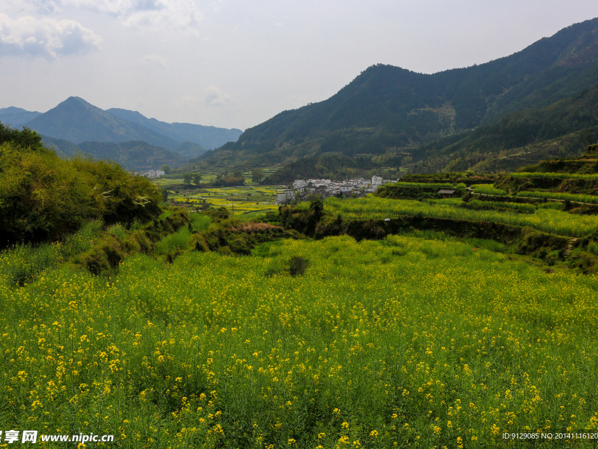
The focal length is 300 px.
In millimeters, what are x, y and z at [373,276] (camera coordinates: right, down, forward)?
(4674, 3239, 18694)

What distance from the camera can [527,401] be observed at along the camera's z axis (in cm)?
557

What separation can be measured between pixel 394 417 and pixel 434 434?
675mm

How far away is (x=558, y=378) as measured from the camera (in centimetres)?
671

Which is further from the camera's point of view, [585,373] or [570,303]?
[570,303]

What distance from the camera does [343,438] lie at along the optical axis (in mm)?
4508

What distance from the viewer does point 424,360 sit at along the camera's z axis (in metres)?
7.34

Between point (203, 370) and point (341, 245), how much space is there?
21.8 metres

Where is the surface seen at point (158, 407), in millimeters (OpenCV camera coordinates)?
(-2513, 3295, 5563)

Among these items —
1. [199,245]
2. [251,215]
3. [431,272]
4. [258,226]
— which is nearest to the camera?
[431,272]

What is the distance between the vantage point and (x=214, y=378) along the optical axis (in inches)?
236

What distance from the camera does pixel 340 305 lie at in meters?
12.2

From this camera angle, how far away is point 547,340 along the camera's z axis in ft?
32.9

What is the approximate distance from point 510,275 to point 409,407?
1605 centimetres

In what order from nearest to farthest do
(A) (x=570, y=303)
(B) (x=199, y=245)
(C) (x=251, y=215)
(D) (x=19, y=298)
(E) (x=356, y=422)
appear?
(E) (x=356, y=422) → (D) (x=19, y=298) → (A) (x=570, y=303) → (B) (x=199, y=245) → (C) (x=251, y=215)

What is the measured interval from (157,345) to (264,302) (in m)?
5.69

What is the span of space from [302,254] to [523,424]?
64.0 feet

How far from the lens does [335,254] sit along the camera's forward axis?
80.2 feet

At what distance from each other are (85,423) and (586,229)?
1178 inches

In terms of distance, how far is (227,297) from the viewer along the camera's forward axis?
1322 centimetres

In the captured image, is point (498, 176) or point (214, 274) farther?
point (498, 176)

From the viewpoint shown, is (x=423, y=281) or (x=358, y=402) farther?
(x=423, y=281)

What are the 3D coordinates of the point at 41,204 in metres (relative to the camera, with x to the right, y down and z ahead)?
(-13.15, -1.03, 16.08)
